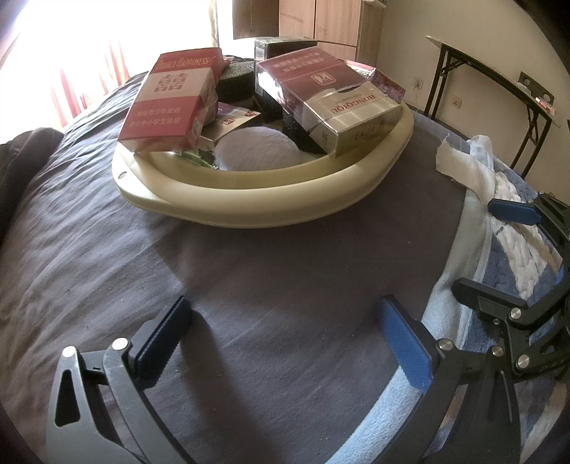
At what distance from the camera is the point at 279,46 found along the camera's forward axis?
0.432 ft

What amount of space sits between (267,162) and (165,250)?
0.09 meters

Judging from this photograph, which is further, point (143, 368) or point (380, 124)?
point (380, 124)

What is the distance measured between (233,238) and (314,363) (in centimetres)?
8.5

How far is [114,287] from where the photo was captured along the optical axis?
0.357ft

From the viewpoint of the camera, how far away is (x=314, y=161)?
0.12 m

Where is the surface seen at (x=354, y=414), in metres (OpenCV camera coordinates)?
(0.037, 0.091, 0.078)

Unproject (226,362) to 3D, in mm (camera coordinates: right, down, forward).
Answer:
(-29, 65, 95)

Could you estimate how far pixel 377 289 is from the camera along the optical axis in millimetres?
113

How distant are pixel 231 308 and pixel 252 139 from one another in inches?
4.18

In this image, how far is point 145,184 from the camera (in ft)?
0.34

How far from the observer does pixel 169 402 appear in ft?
0.26

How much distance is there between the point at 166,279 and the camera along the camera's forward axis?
116 mm

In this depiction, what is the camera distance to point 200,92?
0.335 feet

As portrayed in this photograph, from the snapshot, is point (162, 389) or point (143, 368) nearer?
point (143, 368)

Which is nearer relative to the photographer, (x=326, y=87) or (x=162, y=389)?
(x=162, y=389)

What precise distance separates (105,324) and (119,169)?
0.10m

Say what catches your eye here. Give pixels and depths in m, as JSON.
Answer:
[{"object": "Hongqiqu carton", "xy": [328, 96], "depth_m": 0.111}, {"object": "Double Happiness carton", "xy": [167, 104], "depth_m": 0.098}]
